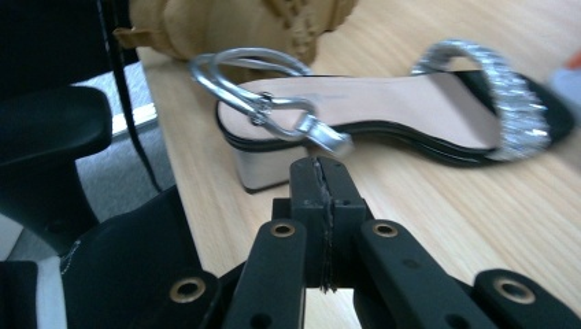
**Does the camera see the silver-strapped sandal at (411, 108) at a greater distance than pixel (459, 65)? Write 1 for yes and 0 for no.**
0

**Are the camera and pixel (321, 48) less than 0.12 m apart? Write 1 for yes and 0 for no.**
0

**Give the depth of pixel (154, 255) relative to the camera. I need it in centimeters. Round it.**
26 cm.

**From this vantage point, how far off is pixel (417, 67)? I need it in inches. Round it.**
9 in.

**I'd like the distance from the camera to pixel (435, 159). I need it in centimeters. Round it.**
21 cm.

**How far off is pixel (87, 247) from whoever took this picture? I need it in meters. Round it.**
0.27 m.

